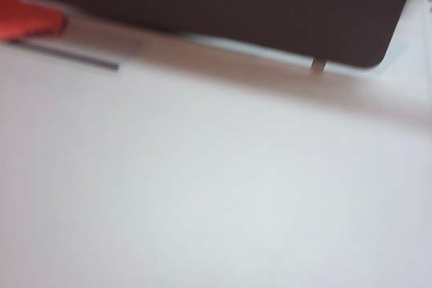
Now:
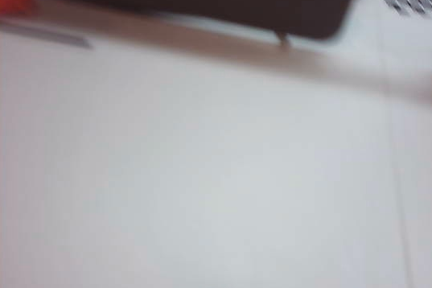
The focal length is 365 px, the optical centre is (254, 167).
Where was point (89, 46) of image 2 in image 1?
[115, 66]
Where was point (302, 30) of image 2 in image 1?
[337, 55]
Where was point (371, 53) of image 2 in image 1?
[414, 78]
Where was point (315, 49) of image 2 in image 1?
[351, 73]
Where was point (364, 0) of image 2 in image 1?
[410, 16]
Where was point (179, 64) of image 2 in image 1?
[204, 91]
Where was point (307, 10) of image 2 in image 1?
[343, 35]
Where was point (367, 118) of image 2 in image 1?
[405, 158]
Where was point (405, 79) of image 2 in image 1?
out of view
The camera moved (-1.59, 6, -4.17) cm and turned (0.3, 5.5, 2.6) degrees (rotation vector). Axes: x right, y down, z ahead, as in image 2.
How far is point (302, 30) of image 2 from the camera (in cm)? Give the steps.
In image 1: (337, 55)
Lens distortion: small
With the camera's turn undone = (337, 55) rotated by (-0.3, -5.5, -2.6) degrees = (296, 56)
Shift in y = 56 - 30 = 26 px
Pixels from centre = 56 - 167 = -111 px
Depth = (focal length * move down - pixels from centre * move ahead) / shift = (365 * 6 - (-111) * (-4.17)) / 26 = (2190 - 462.87) / 26 = 1727.13 / 26 = 66.4 cm
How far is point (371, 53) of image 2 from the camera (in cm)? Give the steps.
In image 1: (414, 78)
Lens distortion: small
With the camera's turn undone = (414, 78) rotated by (-0.3, -5.5, -2.6) degrees = (370, 77)
Shift in y = 77 - 53 = 24 px
Pixels from centre = 77 - 167 = -90 px
Depth = (focal length * move down - pixels from centre * move ahead) / shift = (365 * 6 - (-90) * (-4.17)) / 24 = (2190 - 375.3) / 24 = 1814.7 / 24 = 75.6 cm
